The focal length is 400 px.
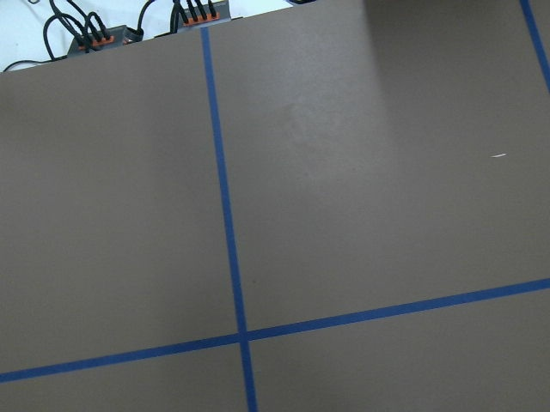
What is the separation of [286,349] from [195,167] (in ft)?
0.785

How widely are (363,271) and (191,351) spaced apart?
21.1 cm

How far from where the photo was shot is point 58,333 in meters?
0.464

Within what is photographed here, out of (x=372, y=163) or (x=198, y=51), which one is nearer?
(x=372, y=163)

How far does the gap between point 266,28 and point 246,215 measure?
0.825 feet

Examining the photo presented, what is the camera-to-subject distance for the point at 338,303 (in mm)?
437

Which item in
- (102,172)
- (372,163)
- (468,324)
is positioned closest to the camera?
(468,324)

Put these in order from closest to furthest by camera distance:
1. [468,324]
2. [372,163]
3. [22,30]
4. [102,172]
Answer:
[468,324], [372,163], [102,172], [22,30]

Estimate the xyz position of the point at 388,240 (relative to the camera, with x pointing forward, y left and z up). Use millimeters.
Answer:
(446, -126, -40)

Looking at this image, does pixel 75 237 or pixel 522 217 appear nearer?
pixel 522 217

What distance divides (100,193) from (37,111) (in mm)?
156

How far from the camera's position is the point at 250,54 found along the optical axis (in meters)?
0.516

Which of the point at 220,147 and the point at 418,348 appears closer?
the point at 418,348

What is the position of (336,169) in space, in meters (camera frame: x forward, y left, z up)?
(0.471, -0.071, 0.042)

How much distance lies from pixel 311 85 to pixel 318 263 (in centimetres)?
22.2

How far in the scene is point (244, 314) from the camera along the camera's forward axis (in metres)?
0.445

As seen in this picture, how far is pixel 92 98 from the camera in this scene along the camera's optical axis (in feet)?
1.731

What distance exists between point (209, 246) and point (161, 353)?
0.129 metres

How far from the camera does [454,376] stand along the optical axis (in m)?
0.409

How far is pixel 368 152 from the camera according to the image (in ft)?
1.546

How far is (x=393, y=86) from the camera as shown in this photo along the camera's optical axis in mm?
486

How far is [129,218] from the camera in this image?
0.485m

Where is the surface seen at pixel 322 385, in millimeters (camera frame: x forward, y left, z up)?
(420, -49, -192)
